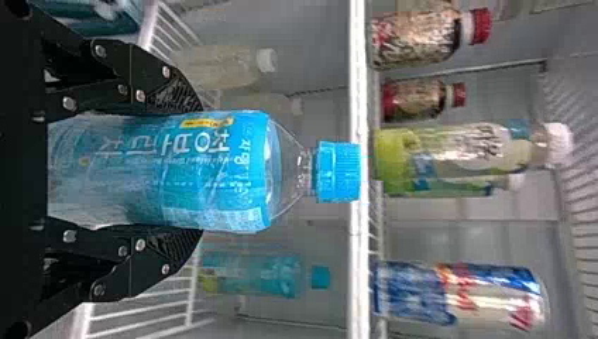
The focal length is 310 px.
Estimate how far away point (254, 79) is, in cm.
43.4
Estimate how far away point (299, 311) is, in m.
0.575
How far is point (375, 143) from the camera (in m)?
0.318
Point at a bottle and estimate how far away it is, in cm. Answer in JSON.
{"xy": [210, 171], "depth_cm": 13.7}
